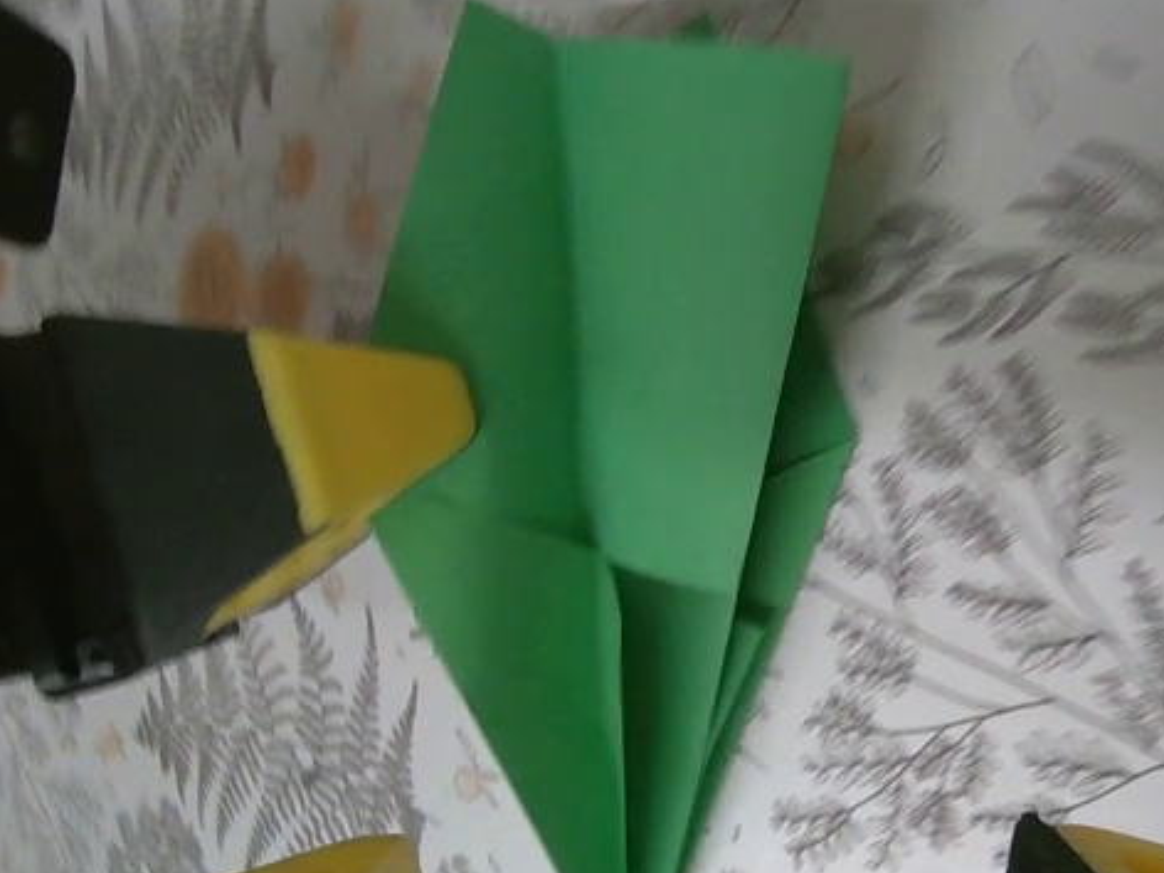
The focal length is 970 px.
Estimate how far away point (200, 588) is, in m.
0.160
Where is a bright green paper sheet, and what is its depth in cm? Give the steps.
Pixel: (602, 247)
Opposite edges: (418, 486), (813, 544)
Size in pixels = √((813 - 418)² + (544 - 486)²) = 399 px
True size ≈ 7.9 cm
Distance = focal length × true size / size in pixels = 970 × 7.9 / 399 = 19.2 cm
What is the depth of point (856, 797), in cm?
18.5
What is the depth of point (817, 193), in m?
0.162
